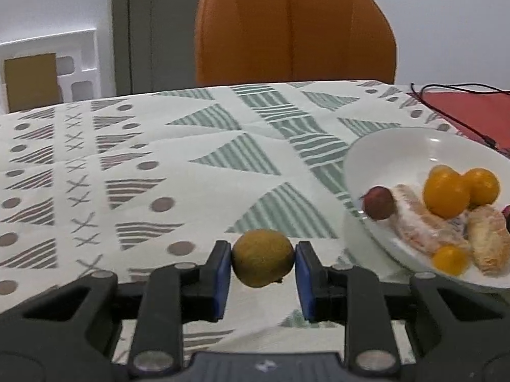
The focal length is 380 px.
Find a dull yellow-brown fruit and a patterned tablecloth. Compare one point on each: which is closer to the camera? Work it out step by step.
Dull yellow-brown fruit: at (263, 257), depth ≈ 14.3 cm
Patterned tablecloth: at (117, 177), depth ≈ 29.9 cm
Depths: 14.3 < 29.9
Closer: dull yellow-brown fruit
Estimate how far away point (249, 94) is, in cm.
48.3
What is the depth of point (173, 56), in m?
1.633
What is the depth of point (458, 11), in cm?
93.5
